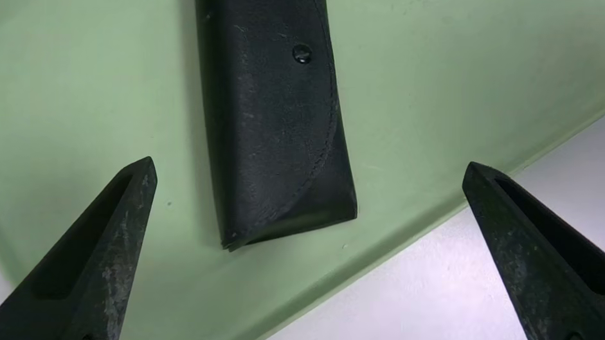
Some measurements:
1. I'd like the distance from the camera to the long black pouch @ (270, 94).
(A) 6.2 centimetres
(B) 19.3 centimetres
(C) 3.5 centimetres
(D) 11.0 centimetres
B
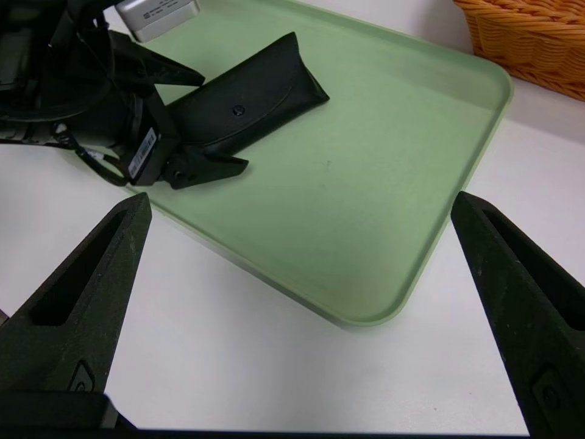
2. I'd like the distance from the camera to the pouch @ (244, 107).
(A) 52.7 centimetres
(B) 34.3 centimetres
B
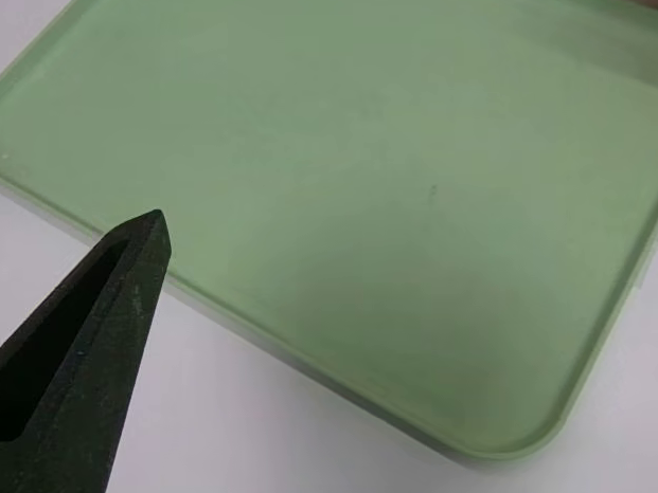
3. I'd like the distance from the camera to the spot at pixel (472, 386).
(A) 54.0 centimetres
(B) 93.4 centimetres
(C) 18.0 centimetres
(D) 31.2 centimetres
D
